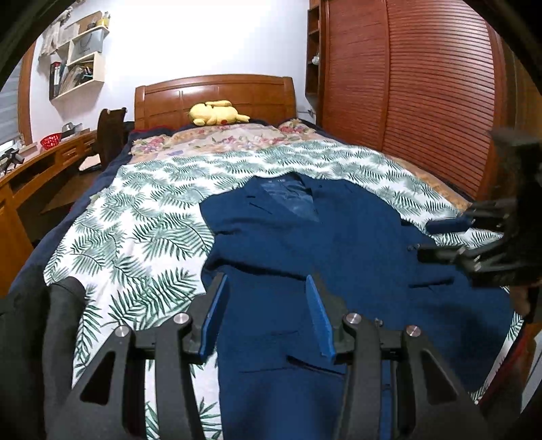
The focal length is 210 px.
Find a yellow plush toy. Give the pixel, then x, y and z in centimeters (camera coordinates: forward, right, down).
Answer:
(217,113), at (139.9, -39.9, -85.4)

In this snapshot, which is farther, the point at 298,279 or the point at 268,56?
the point at 268,56

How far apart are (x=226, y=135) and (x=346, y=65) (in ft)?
3.391

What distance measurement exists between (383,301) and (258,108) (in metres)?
1.825

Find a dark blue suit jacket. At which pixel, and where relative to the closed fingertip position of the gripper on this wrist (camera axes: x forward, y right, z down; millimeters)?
(338, 243), offset (245, 130, 0)

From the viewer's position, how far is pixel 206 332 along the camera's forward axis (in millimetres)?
70

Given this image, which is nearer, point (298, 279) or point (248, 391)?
point (248, 391)

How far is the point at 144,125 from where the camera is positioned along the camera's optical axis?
1366mm

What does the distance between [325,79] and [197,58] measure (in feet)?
3.684

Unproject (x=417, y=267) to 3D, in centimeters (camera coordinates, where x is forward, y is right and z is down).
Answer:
(29.8, 26.3, 7.6)

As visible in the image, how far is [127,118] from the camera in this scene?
1368mm

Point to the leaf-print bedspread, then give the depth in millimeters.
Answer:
(152, 220), 432 millimeters

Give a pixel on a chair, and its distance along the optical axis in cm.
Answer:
(112, 132), 90.3 cm

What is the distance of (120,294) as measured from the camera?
255mm

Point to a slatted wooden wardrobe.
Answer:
(423, 84)

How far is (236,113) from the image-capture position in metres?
1.498

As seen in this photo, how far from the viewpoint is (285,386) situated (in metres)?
0.158

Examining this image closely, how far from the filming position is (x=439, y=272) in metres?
0.280

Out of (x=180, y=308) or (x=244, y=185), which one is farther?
(x=244, y=185)

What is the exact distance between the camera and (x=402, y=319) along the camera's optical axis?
0.218 meters

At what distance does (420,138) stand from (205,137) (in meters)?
1.308

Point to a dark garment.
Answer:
(40, 321)

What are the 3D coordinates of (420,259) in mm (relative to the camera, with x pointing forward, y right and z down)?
(154, 139, 31)
